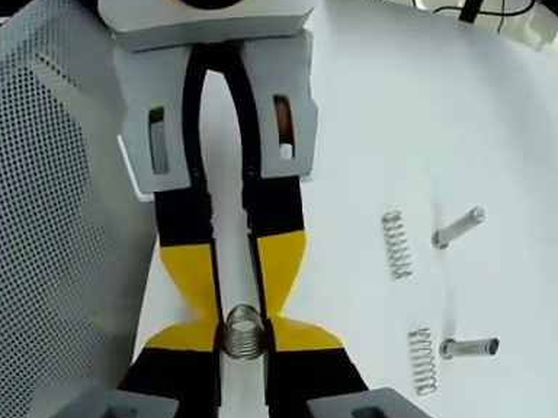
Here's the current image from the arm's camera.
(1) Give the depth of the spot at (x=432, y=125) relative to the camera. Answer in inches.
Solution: 11.2 in
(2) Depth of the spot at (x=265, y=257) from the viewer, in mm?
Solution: 125 mm
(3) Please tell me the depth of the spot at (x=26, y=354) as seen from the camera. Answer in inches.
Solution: 5.4 in
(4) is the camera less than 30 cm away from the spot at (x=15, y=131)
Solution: yep
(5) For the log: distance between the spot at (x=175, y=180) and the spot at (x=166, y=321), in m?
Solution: 0.131 m
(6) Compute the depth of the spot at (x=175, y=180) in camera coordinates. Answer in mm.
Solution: 114 mm
